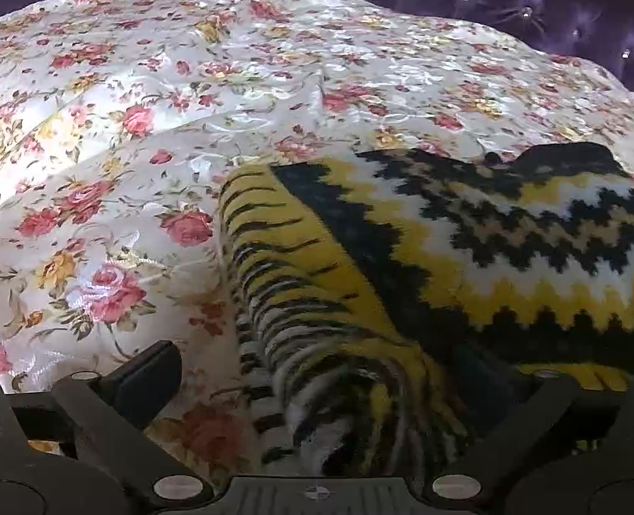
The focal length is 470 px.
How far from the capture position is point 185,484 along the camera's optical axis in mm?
64

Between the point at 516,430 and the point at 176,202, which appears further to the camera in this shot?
the point at 176,202

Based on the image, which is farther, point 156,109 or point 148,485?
point 156,109

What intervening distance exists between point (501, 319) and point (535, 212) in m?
0.066

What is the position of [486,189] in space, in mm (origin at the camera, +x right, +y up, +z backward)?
(74, 29, -195)

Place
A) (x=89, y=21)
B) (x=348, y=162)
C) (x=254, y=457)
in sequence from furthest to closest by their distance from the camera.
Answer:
(x=89, y=21) → (x=348, y=162) → (x=254, y=457)

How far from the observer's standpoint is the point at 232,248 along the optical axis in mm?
153

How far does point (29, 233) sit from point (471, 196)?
20.3 centimetres

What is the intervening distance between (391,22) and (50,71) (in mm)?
395

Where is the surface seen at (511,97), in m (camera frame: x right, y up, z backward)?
(0.182, 0.149, -0.397)

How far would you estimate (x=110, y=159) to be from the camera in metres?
0.251

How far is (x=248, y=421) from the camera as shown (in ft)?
0.449

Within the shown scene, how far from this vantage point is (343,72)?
14.14 inches

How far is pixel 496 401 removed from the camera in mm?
101

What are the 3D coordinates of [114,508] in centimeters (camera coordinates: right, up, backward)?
(-2.8, -3.6, -5.5)

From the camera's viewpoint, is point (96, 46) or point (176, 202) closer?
point (176, 202)

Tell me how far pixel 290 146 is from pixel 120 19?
291mm

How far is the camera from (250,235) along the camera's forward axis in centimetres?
15.3

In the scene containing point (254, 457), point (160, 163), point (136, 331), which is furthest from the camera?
point (160, 163)

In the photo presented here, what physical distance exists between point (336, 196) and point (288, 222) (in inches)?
1.04

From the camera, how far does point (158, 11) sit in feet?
1.438

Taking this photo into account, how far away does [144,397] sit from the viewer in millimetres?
111
